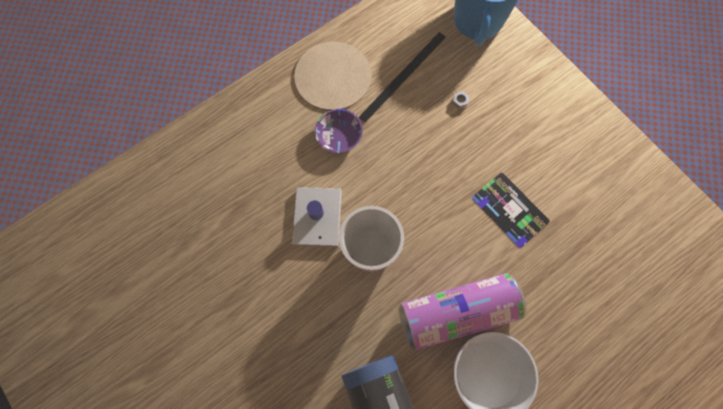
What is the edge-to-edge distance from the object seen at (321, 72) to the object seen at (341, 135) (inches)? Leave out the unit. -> 0.5
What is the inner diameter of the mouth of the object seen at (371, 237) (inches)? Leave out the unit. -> 2.5
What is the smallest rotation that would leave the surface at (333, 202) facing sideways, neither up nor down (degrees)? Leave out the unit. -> 90
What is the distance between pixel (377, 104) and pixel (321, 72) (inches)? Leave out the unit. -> 3.6
